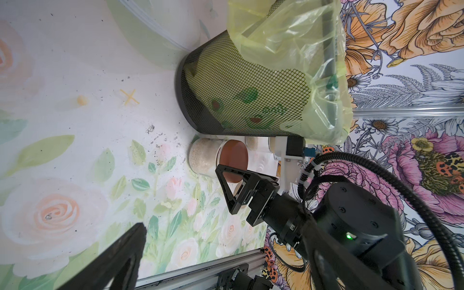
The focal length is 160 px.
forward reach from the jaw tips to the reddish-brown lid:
22 centimetres
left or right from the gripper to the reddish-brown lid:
right
